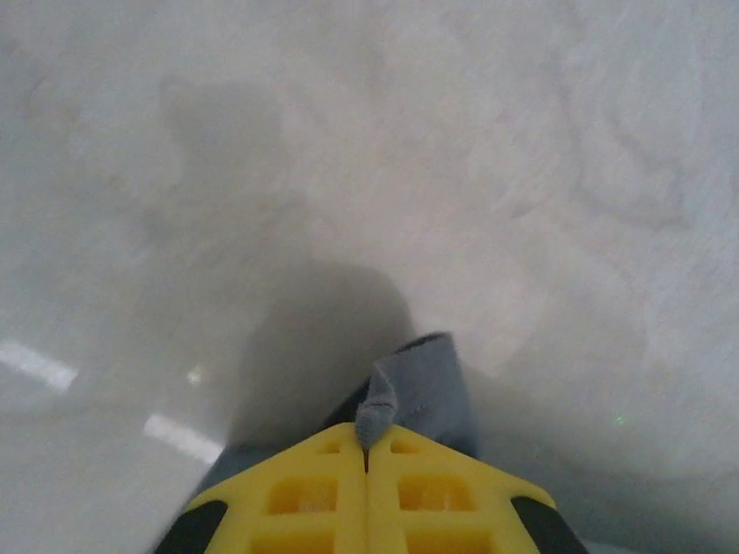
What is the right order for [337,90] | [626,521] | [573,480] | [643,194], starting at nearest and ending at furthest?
[337,90] → [643,194] → [573,480] → [626,521]

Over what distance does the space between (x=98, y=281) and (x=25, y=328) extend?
0.03 m

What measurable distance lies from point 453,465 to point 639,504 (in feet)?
0.76

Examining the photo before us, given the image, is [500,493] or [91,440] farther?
[91,440]

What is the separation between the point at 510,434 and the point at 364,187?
0.13 m

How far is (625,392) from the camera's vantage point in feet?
0.69

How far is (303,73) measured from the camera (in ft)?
0.43

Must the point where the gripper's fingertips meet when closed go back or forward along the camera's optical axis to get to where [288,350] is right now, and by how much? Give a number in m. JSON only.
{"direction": "forward", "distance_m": 0.065}

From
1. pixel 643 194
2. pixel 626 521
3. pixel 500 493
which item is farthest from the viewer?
pixel 626 521

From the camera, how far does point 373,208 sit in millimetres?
151

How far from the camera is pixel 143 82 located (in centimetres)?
12.2

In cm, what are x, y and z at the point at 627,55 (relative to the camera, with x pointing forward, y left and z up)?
(16.0, -9.4, 7.9)

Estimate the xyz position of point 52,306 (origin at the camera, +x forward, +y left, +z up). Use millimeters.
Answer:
(133, 92, -8)

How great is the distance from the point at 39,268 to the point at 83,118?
1.76 inches

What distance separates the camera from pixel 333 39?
13.2 centimetres

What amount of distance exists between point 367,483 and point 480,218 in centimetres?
11.6

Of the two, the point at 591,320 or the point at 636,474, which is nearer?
the point at 591,320

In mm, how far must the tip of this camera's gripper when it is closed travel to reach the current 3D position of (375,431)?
14

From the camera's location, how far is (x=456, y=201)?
15.8 centimetres

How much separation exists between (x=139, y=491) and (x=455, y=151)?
0.529 feet

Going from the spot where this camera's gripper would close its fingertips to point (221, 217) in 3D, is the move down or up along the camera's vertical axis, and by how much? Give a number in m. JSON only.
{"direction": "up", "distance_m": 0.054}

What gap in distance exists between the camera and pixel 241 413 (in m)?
0.16

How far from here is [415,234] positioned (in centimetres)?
15.8

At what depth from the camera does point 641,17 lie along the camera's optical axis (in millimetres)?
157

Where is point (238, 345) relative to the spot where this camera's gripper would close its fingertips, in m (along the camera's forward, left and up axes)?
(0.059, 0.043, 0.013)

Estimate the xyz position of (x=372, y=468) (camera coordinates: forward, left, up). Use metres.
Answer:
(0.071, -0.001, -0.030)

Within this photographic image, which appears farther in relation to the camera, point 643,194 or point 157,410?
point 643,194
